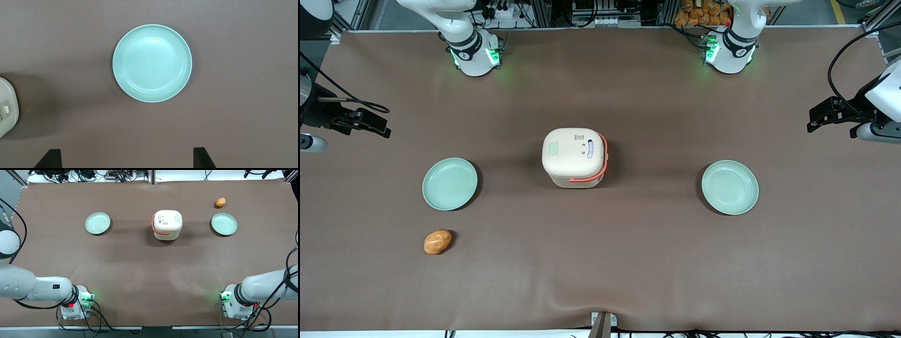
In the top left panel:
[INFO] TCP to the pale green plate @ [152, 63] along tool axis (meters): 0.425
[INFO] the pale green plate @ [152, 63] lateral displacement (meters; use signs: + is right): 0.030
